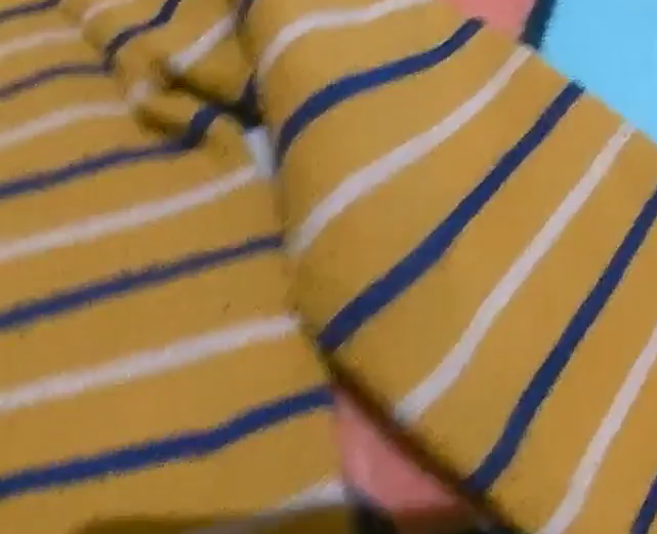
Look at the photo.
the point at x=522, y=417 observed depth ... 12.5 cm.
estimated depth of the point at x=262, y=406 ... 13.0 cm.
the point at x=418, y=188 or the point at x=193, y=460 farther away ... The point at x=418, y=188.
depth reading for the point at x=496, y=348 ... 13.0 cm.
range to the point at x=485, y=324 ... 13.2 cm.
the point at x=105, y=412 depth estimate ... 12.6 cm.
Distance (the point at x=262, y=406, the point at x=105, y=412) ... 3.4 cm.
